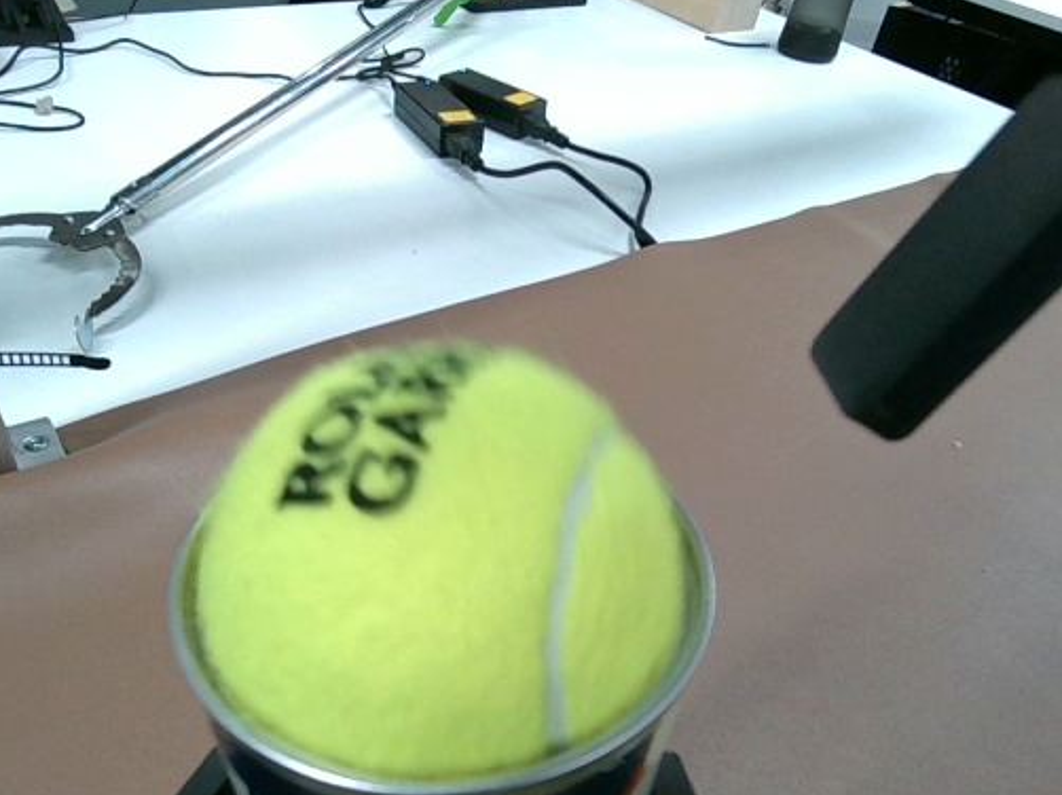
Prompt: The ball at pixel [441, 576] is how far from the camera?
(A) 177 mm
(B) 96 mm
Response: (B) 96 mm

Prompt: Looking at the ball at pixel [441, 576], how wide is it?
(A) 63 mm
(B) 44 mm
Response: (A) 63 mm

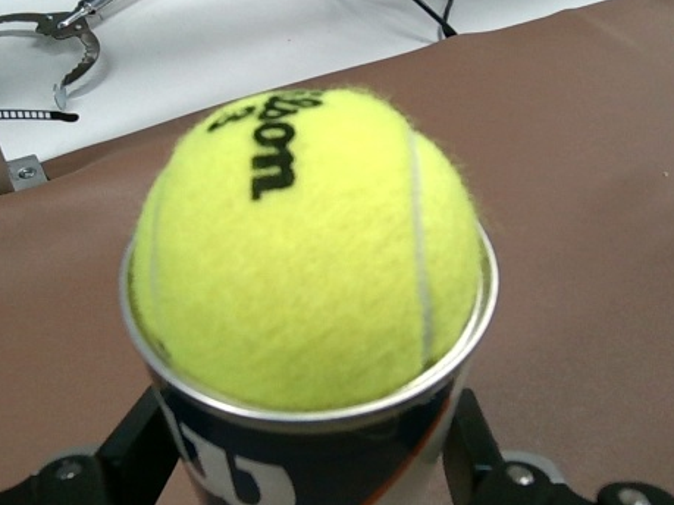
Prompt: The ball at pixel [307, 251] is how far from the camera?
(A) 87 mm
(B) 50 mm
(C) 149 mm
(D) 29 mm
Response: (A) 87 mm

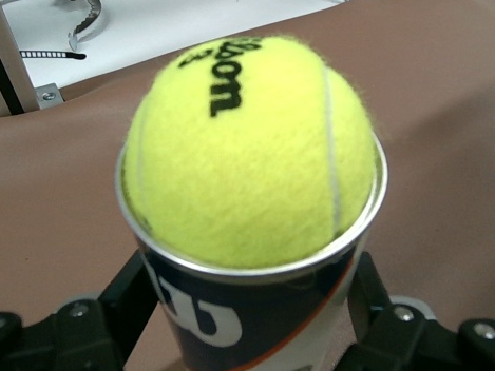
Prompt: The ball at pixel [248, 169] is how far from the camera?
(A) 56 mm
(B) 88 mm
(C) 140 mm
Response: (B) 88 mm

